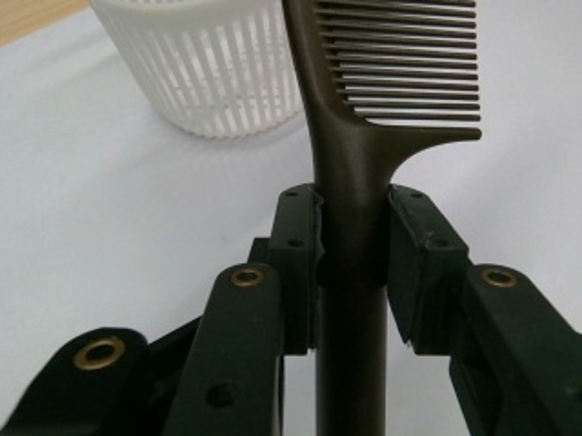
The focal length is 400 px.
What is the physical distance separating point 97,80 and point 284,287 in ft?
0.841

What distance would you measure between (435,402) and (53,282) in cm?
18.9

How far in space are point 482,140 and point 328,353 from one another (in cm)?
18.8

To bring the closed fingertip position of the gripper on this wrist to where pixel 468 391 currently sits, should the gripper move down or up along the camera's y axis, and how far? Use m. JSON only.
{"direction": "down", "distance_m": 0.029}

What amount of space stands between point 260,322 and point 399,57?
0.239 feet

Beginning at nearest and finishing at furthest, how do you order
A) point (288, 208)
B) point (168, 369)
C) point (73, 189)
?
point (168, 369) < point (288, 208) < point (73, 189)

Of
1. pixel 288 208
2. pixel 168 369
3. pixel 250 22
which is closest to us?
pixel 168 369

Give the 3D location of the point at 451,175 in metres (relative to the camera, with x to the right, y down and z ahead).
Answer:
(0.092, -0.024, 0.218)

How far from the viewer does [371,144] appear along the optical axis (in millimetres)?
93

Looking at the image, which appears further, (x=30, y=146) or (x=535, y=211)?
(x=30, y=146)

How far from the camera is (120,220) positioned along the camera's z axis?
0.218 m

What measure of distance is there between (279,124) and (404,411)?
170mm

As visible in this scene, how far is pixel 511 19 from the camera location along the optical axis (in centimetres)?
27.9

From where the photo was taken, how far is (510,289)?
0.217 ft

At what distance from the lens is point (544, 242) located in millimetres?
196

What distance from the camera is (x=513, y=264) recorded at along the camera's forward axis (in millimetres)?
191

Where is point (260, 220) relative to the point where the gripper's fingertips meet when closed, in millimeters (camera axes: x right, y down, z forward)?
(-35, -1, 102)

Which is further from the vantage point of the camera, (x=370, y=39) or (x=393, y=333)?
(x=393, y=333)

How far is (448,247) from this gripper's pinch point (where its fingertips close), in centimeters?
3.8

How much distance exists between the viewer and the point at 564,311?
0.179 meters

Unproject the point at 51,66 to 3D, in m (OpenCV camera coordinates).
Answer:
(-0.163, -0.104, 0.284)

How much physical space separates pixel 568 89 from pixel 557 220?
104 millimetres

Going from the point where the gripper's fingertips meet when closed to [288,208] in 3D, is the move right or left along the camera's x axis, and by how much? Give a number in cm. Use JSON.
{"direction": "left", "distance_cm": 2.0}

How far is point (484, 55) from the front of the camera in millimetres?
262

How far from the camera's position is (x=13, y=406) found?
17.8 cm

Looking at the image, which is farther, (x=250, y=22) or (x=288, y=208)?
(x=250, y=22)

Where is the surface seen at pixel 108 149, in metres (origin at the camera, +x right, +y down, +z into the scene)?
(-0.107, -0.040, 0.242)
